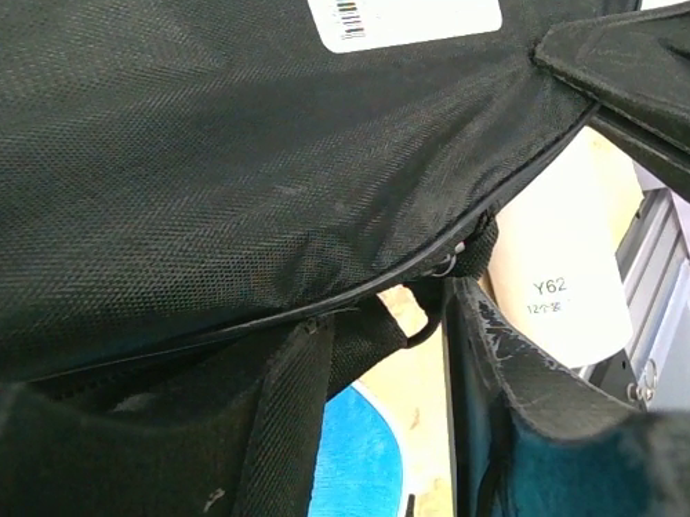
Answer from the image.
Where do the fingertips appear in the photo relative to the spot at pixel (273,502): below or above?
Above
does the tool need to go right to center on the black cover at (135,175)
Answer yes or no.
No
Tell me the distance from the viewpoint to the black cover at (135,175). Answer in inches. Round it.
4
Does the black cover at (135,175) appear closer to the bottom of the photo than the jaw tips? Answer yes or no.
No
